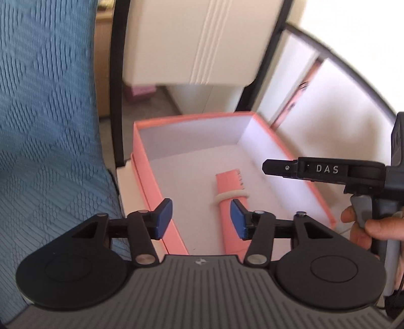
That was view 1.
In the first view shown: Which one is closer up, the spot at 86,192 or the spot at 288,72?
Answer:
The spot at 86,192.
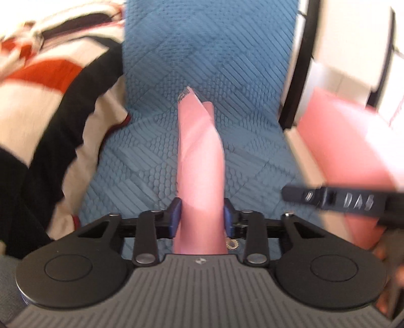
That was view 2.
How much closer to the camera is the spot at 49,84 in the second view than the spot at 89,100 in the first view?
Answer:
9.9 cm.
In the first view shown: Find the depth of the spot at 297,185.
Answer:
42.2 cm.
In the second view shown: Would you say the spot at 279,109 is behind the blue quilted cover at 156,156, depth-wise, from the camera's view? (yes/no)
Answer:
Yes.
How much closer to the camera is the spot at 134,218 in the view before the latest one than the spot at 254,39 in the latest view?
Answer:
23.7 cm.
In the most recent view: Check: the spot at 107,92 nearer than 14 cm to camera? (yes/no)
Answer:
No.
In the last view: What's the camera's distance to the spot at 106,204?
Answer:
25.7 cm.
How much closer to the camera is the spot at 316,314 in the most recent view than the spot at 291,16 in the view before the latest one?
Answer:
34.2 cm.
